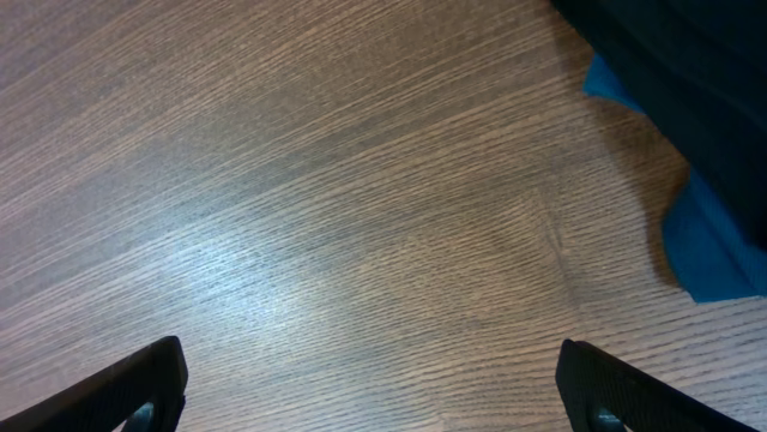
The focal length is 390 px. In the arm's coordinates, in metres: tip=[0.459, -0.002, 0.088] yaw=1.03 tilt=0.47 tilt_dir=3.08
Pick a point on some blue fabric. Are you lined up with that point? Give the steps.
Blue fabric: pixel (717, 263)
Spot straight below the gripper: (425, 283)
Gap right in the picture ≈ 0.114 m
Gap up in the picture ≈ 0.017 m
Picture right, in the arm's axes = (cos(yaw), sin(yaw)) = (cos(1.03), sin(1.03)) = (0.515, 0.857)
Picture up, in the arm's axes = (-sin(yaw), cos(yaw)) = (-0.857, 0.515)
Move = gap right × picture right + gap up × picture up = 0.114 × (0.515, 0.857) + 0.017 × (-0.857, 0.515) = (0.044, 0.106) m
New position = tip + move = (0.459, -0.002) + (0.044, 0.106) = (0.503, 0.104) m
Distance to move = √(0.044² + 0.106²) = 0.115 m
Lined up (within 0.02 m)? 0.115 ≥ 0.02, so no
